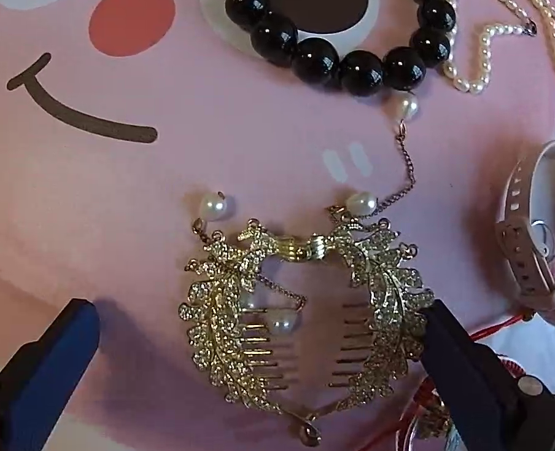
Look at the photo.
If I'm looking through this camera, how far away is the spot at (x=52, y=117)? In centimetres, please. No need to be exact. The spot at (x=52, y=117) sits about 11 cm away.
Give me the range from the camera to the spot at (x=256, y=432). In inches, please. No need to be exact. About 4 in.
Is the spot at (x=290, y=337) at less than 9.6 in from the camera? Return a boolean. true
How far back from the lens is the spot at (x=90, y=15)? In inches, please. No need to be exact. Its depth is about 4 in.
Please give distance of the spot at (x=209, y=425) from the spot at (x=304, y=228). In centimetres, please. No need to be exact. About 7 cm.
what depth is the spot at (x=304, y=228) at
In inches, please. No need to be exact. It's roughly 5 in from the lens.
